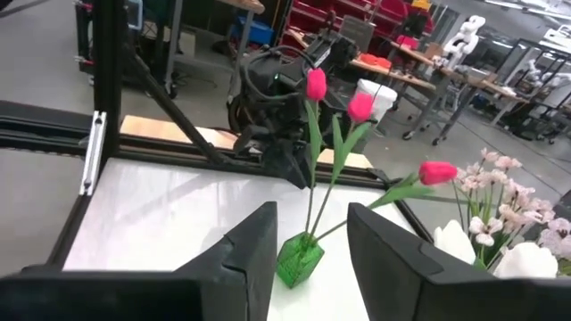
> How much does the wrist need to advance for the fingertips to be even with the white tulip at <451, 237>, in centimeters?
The white tulip at <451, 237>: 10.6 centimeters.
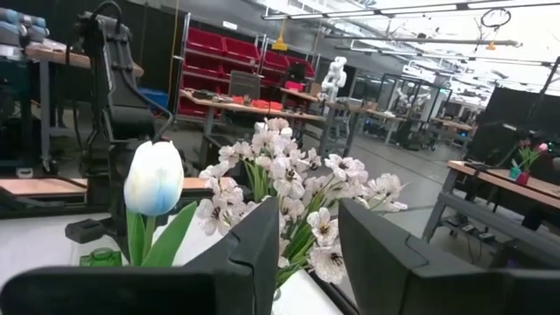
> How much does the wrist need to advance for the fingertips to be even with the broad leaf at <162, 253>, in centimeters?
The broad leaf at <162, 253>: 3.6 centimeters.
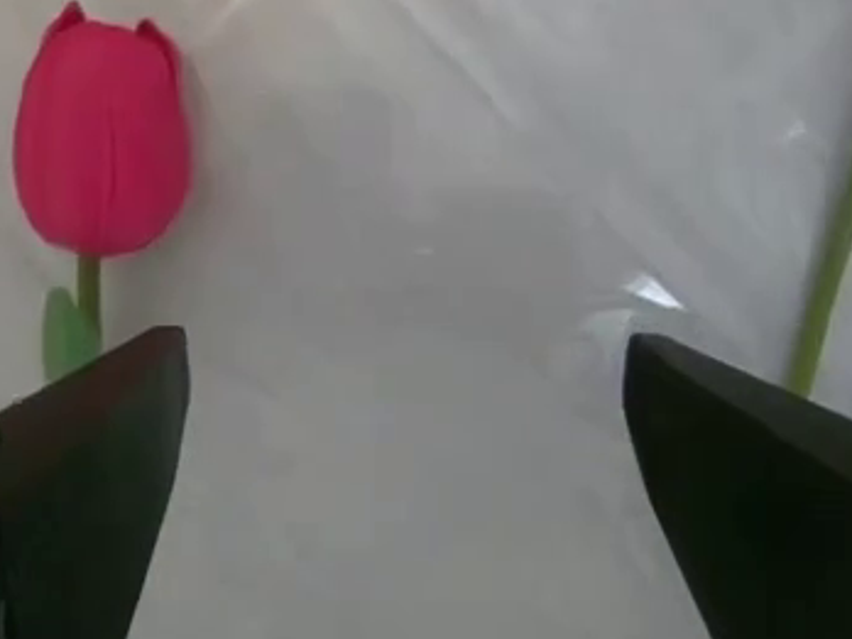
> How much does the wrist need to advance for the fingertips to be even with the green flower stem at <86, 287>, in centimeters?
The green flower stem at <86, 287>: 4.7 centimeters.
